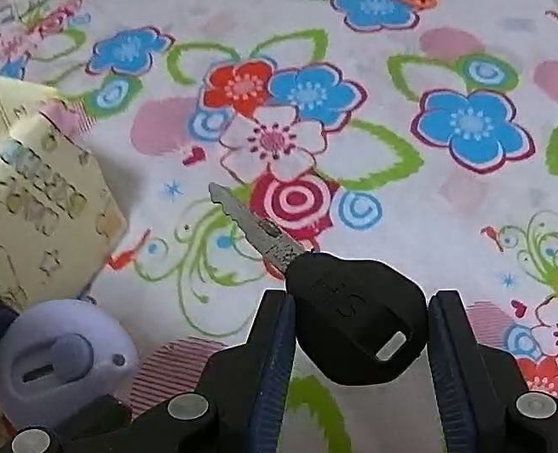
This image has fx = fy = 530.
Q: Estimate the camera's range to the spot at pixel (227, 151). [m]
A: 0.328
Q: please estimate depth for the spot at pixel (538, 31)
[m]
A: 0.392
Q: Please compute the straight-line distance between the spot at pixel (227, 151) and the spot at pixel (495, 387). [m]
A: 0.265
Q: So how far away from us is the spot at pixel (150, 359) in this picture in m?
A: 0.242
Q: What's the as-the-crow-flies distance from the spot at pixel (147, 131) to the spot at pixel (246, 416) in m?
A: 0.293
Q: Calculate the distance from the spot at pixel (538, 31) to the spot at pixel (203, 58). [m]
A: 0.288
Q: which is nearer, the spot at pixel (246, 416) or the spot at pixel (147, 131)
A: spot at pixel (246, 416)
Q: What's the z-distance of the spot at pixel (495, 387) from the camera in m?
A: 0.084
